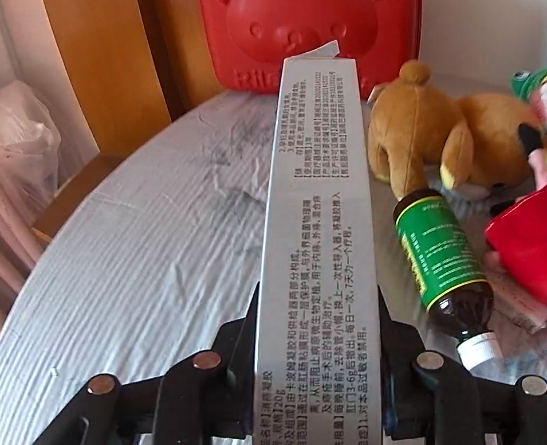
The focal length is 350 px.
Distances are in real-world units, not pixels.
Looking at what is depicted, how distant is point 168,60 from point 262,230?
423 millimetres

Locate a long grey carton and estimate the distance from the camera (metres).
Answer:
[316,189], 0.098 metres

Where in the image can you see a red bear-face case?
(310, 6)

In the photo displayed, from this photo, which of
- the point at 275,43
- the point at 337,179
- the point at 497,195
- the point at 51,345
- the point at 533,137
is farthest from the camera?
the point at 275,43

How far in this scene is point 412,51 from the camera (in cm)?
38.6

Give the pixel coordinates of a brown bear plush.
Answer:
[436, 137]

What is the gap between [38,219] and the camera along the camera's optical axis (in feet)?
2.424

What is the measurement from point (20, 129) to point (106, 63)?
0.464 meters

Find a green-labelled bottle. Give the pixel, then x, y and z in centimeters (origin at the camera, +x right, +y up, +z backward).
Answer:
[442,264], at (11.5, -3.0, -22.0)

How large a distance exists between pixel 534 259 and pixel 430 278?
0.255 ft

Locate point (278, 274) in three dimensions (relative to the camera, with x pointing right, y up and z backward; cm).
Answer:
(0.1, -1.3, -8.8)

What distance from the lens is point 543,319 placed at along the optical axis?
0.199 m

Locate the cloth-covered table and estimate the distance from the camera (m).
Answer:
[144,246], 0.332 m

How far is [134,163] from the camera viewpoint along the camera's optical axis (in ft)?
1.422

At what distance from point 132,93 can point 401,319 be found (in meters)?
0.610

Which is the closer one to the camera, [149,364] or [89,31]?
[149,364]

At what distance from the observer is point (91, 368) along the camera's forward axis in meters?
0.249

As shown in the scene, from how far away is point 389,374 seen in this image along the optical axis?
75mm

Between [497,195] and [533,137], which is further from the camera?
[497,195]

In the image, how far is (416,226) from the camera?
0.248 m

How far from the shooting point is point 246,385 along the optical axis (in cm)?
7.7

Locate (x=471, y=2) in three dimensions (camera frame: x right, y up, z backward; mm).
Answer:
(287, 327, -387)
